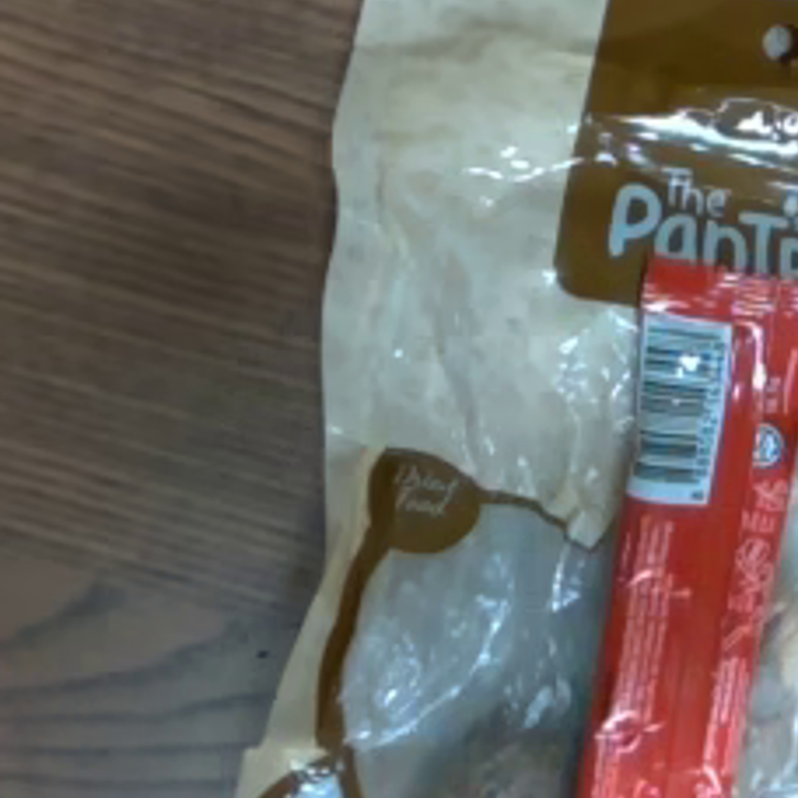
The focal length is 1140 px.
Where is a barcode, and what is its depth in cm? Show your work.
Position in the image: (684, 344)
Edges: (670, 503), (688, 319)
Size in pixels = sqrt((688 - 670)**2 + (503 - 319)**2) = 185 px
Real size ~ 3.3 cm
Distance from the camera = focal length * real size / size in pixels = 1140 * 3.3 / 185 = 20.3 cm
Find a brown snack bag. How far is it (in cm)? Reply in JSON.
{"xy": [607, 113], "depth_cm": 20.2}
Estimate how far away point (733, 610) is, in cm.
20.4
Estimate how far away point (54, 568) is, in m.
0.241
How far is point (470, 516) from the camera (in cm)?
22.2
